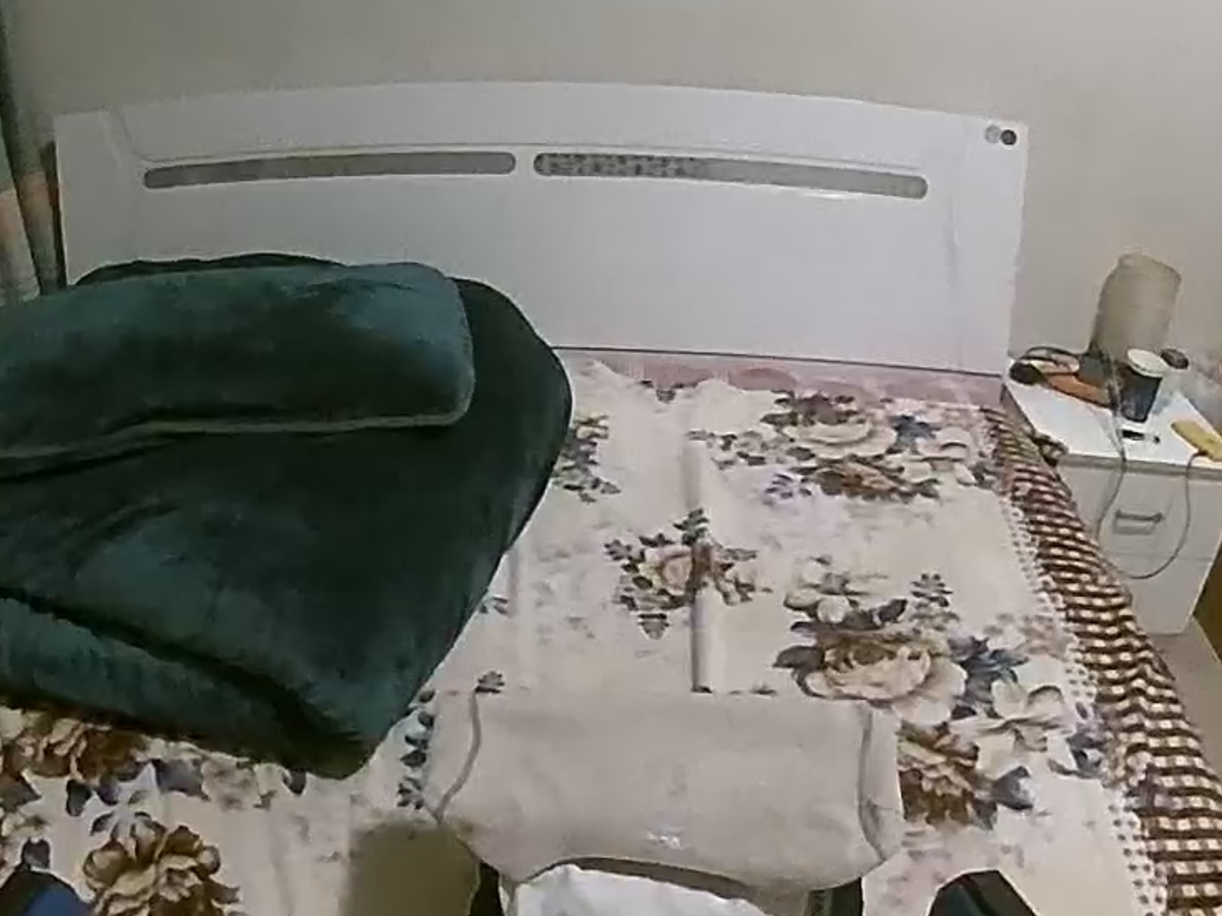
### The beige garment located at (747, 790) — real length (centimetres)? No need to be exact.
approximately 35 centimetres

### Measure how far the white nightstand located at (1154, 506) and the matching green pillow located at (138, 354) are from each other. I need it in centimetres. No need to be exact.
approximately 171 centimetres

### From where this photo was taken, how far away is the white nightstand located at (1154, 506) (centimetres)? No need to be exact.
approximately 158 centimetres

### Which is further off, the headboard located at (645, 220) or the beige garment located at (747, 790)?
the headboard

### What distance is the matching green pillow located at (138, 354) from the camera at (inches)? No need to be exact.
approximately 47 inches

